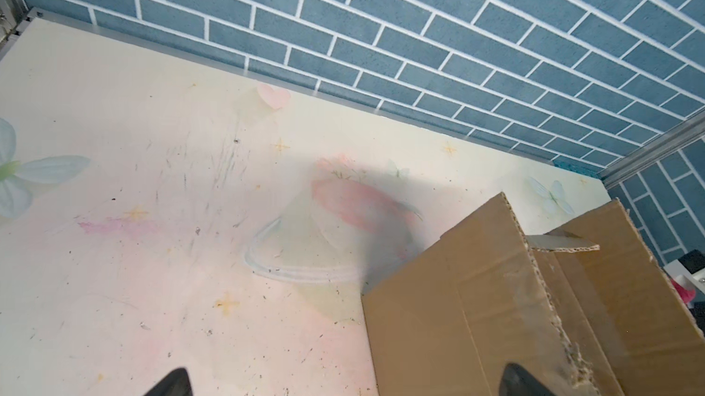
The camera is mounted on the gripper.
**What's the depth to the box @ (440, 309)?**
258 millimetres

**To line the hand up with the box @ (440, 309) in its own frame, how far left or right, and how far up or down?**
82 millimetres to the right; 104 millimetres down

